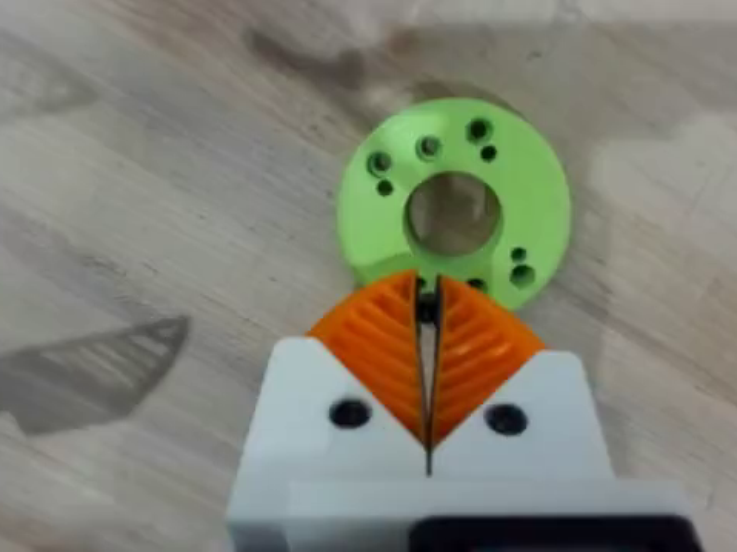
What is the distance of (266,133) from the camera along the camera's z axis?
22.4 cm

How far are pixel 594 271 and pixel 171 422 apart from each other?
20.5 cm

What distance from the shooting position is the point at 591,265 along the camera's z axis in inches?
9.05

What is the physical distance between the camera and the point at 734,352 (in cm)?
23.7

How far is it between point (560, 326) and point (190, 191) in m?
0.166

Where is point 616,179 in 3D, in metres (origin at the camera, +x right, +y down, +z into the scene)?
(0.099, -0.039, 0.217)

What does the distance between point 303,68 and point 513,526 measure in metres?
0.176

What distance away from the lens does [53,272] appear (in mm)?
253

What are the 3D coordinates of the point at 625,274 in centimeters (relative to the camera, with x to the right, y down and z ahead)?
(10.9, -0.1, 23.0)

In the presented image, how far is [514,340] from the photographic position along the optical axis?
16.5cm

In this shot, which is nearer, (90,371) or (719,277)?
(719,277)

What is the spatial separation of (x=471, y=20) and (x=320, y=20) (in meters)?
0.056

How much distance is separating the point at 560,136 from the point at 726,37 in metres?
0.069

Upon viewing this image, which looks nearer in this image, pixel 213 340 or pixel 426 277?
pixel 426 277

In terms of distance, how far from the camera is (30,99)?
0.751ft

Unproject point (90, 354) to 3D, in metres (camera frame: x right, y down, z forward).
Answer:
(-0.125, 0.035, 0.265)

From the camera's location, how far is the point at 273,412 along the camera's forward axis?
14.1 centimetres

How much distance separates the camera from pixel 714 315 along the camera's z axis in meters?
0.232

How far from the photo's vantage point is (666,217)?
221mm

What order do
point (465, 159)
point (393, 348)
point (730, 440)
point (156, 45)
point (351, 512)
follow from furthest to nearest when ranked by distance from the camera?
point (730, 440)
point (156, 45)
point (465, 159)
point (393, 348)
point (351, 512)

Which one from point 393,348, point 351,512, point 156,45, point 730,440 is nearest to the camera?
point 351,512

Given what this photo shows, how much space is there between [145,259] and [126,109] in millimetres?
61

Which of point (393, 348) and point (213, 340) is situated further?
point (213, 340)
